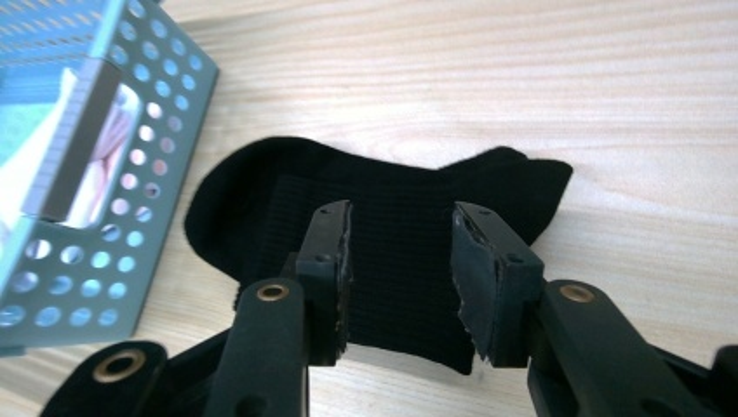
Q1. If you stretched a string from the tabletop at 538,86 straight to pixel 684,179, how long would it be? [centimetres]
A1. 7.6 cm

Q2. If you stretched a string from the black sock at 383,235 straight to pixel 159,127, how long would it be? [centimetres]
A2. 15.4 cm

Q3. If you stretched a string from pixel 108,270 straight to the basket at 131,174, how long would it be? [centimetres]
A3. 5.4 cm

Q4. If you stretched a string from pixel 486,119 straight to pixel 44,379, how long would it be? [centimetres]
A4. 31.3 cm

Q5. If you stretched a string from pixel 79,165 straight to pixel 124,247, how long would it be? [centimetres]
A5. 5.9 cm

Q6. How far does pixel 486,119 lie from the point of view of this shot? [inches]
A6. 7.7 in

